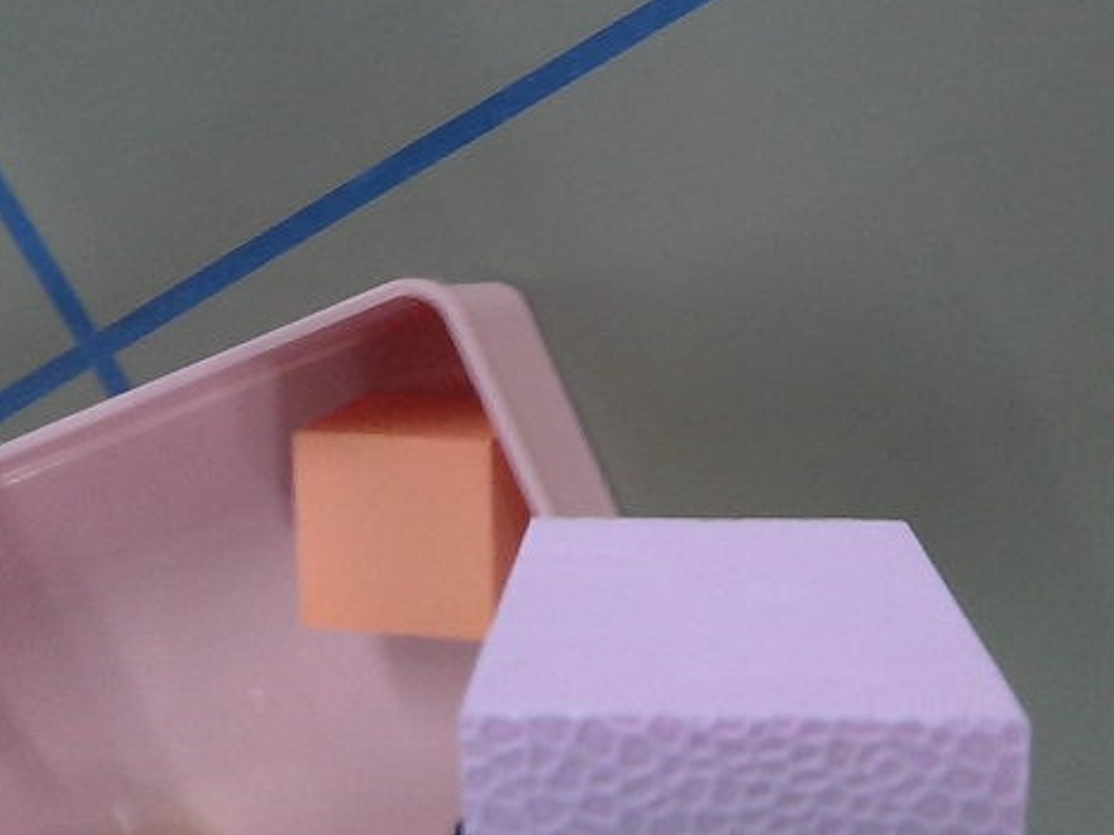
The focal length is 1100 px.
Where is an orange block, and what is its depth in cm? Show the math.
Location: (411, 506)
Edges: (411, 394), (411, 633)
Span in pixels = 633 − 394 = 239 px
Actual span ≈ 7.7 cm
Distance from the camera = focal length × actual span / span in pixels = 1100 × 7.7 / 239 = 35.4 cm
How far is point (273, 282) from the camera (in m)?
0.394
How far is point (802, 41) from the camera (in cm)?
36.4
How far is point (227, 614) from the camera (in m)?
0.407
